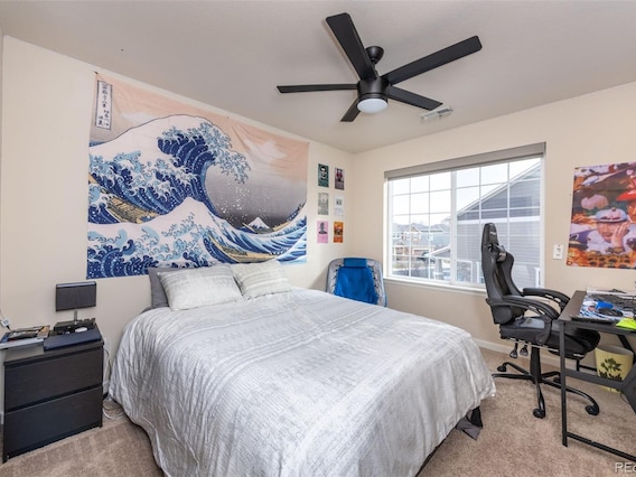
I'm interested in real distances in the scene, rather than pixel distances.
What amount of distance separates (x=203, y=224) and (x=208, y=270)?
0.53 metres

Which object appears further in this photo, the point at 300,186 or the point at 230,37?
the point at 300,186

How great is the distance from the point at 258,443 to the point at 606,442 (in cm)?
216

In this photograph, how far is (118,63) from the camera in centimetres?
225

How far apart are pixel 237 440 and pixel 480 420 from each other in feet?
5.43

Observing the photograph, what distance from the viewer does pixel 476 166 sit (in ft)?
10.6

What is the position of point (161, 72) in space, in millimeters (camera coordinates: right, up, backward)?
(-1248, 1335, -2349)

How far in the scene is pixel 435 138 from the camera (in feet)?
11.5

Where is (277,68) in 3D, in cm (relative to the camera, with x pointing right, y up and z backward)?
(-31, 132, -223)

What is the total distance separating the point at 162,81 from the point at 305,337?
2421mm

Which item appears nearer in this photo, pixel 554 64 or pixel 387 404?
pixel 387 404

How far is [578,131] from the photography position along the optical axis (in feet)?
8.34

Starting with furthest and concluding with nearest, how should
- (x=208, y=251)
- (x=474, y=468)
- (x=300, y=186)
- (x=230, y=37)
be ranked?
(x=300, y=186), (x=208, y=251), (x=230, y=37), (x=474, y=468)

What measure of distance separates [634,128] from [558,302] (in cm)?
160

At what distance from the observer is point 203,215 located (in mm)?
2851

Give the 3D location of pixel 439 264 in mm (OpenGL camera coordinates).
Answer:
(1566, -338, -3606)

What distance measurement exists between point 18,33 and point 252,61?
1470mm

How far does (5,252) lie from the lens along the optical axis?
6.45 ft

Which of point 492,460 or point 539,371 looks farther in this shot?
point 539,371

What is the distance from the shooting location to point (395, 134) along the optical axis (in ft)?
11.7

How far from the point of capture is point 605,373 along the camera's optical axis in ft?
7.30

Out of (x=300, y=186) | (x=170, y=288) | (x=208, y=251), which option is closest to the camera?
(x=170, y=288)

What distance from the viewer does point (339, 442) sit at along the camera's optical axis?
0.97m
